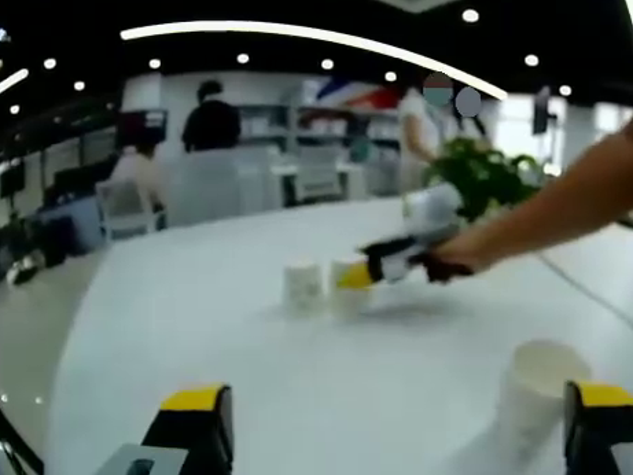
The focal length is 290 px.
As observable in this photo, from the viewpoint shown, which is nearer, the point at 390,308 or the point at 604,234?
the point at 390,308

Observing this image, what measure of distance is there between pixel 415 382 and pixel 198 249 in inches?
25.72

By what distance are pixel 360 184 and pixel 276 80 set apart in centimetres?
338.9

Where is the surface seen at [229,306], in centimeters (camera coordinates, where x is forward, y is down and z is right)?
(47.2, 11.1, -15.0)

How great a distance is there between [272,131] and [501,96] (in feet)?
15.781

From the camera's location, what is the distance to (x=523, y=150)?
185.07 inches

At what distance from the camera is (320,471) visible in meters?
0.192

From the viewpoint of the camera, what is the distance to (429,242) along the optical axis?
14.99 inches

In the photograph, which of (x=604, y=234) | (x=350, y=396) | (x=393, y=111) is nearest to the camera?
(x=350, y=396)

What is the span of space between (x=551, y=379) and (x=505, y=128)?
6628mm

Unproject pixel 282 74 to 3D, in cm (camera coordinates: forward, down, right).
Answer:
(501.0, -309.6, -82.3)

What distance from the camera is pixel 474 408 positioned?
23.3 centimetres

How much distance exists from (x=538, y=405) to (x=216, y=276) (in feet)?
1.912

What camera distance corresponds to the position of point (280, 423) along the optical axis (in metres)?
0.247

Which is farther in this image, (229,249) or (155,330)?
(229,249)

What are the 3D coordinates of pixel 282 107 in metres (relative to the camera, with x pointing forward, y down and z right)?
(5.127, -2.414, -0.748)

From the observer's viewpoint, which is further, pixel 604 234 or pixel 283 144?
pixel 283 144

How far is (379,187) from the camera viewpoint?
313.5 cm

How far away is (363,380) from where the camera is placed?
299mm

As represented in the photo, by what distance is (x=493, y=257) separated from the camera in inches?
13.00

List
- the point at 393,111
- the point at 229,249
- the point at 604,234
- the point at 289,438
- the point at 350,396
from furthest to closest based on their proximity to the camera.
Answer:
the point at 393,111
the point at 604,234
the point at 229,249
the point at 350,396
the point at 289,438

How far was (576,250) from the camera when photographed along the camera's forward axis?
0.671 m

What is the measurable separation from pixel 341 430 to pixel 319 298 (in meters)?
0.220
